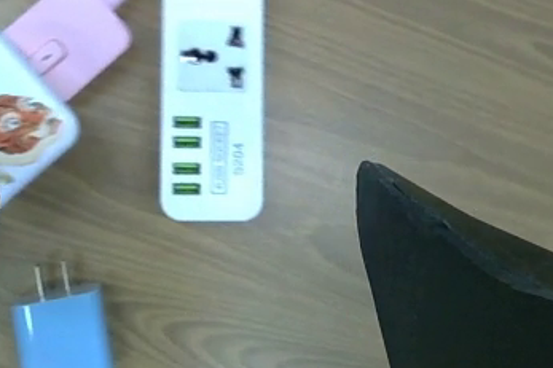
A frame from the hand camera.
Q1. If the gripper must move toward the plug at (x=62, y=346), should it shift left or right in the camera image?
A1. left

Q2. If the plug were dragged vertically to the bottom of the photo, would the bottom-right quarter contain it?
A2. no

